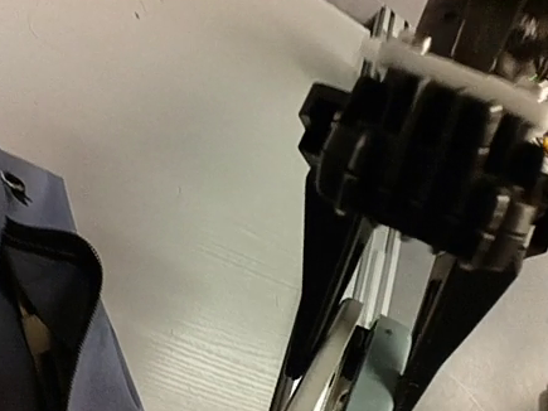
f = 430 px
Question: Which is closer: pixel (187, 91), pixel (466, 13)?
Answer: pixel (466, 13)

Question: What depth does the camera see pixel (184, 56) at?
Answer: Estimated at 443 mm.

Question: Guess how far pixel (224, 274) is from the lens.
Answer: The camera is 387 mm from pixel (224, 274).

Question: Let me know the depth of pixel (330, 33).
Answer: 566 mm or so.

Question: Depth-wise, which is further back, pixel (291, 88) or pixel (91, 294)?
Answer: Pixel (291, 88) is the farther one.

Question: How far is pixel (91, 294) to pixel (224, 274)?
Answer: I get 203 mm.

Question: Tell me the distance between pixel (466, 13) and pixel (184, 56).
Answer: The distance is about 355 mm.

